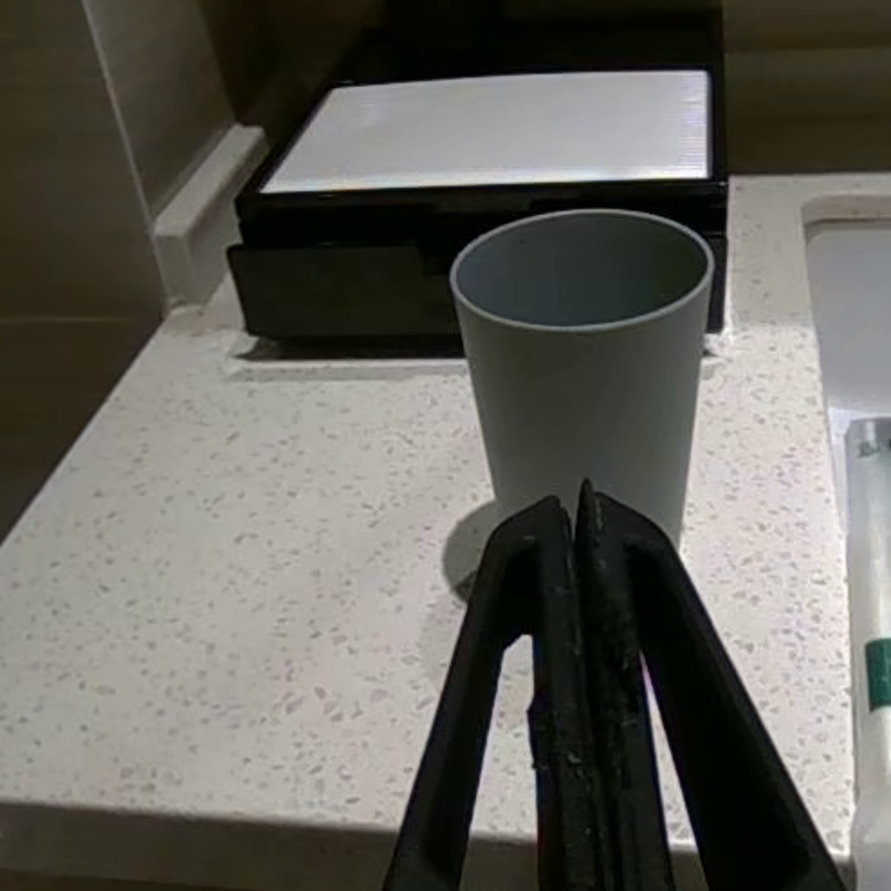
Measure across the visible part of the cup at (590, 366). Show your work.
True size ≈ 7.0 cm
Edge pixels: (463, 349), (699, 381)
Size in pixels = √((699 - 463)² + (381 - 349)²) = 238 px
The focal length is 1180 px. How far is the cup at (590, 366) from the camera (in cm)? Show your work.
Depth = focal length · true size / size in pixels = 1180 · 7.0 / 238 = 34.7 cm
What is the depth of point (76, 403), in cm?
63.9
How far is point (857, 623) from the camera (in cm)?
37.5
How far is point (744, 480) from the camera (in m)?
0.44
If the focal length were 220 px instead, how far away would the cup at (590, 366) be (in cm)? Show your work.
Depth = focal length · true size / size in pixels = 220 · 7.0 / 238 = 6.5 cm
